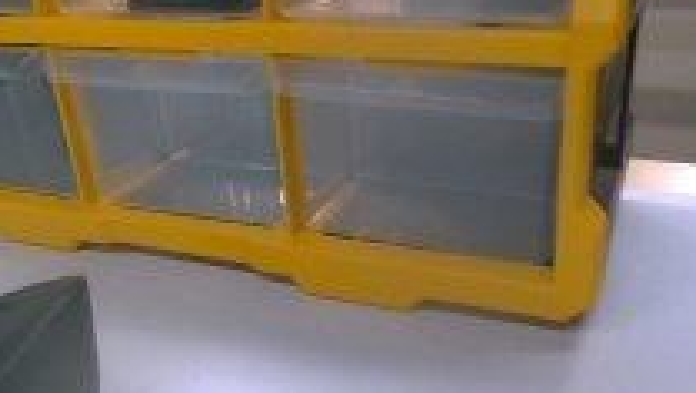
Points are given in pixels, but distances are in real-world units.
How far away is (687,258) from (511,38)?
0.16 m

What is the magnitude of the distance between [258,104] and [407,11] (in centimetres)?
8.1

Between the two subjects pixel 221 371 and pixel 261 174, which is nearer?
pixel 221 371

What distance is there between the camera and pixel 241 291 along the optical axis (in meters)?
0.34

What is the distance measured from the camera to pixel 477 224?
0.979ft

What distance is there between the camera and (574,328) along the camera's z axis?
0.956ft

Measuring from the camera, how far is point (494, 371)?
270mm

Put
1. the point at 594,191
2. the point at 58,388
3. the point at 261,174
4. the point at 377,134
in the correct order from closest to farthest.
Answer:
the point at 58,388 < the point at 594,191 < the point at 377,134 < the point at 261,174

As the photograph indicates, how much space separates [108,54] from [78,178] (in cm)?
7.4

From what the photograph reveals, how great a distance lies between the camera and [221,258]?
351 millimetres

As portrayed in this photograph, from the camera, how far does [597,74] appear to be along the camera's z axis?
9.80 inches

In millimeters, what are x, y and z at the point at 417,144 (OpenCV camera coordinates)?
(29, -21, 295)

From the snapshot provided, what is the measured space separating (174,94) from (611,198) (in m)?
0.20

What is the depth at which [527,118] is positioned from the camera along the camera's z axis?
26.2 centimetres

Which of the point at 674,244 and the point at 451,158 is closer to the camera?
the point at 451,158

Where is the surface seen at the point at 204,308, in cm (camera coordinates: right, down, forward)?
(-6.4, 5.1, 32.7)

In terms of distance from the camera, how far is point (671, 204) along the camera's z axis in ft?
1.27

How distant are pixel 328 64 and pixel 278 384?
0.13 meters

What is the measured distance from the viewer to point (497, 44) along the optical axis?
257 mm

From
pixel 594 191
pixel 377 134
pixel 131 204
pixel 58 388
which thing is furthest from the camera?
pixel 131 204

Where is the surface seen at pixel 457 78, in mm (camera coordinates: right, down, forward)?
(41, -43, 270)

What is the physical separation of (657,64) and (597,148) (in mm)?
1156

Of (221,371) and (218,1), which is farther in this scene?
(218,1)
